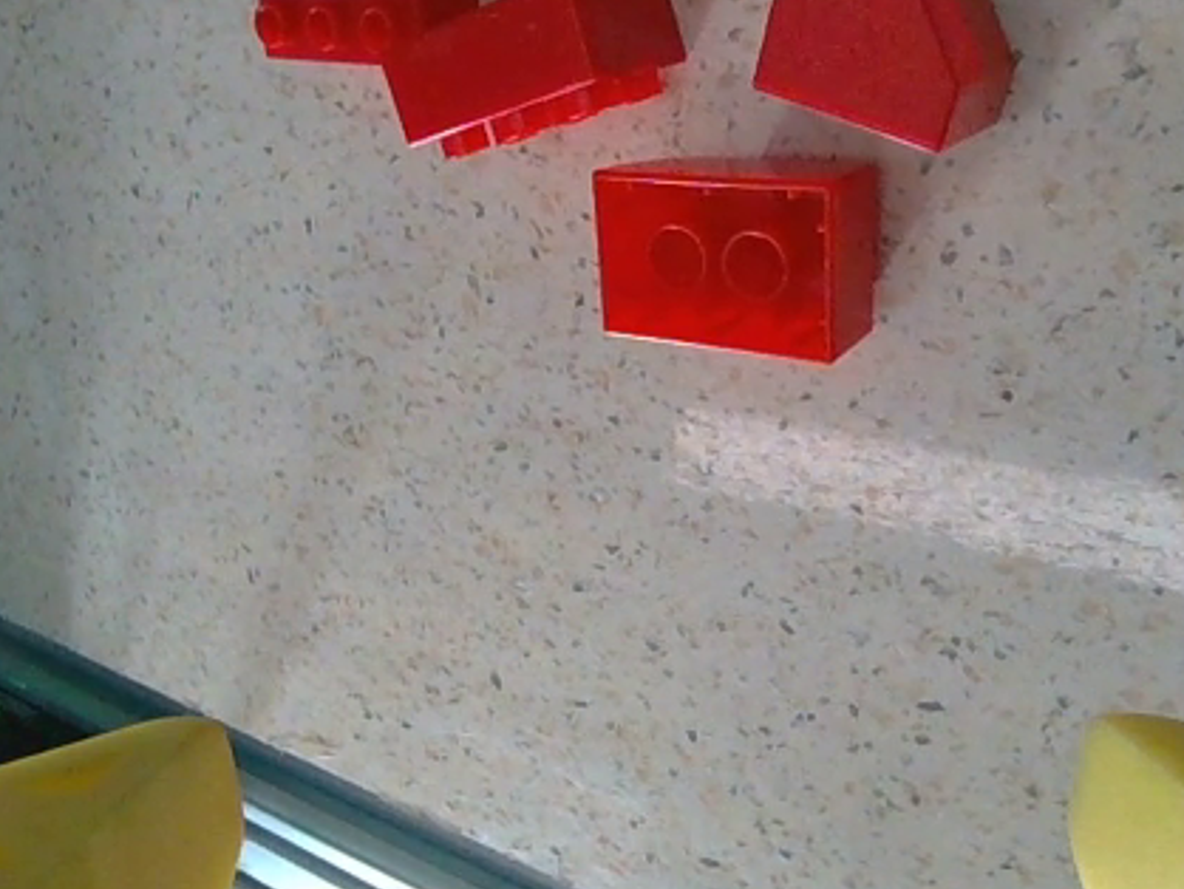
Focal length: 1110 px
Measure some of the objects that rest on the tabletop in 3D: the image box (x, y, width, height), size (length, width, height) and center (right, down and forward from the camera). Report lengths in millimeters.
1. red toy brick: [595, 159, 286, 203]; [48, 33, 24]; [29, -37, 202] mm

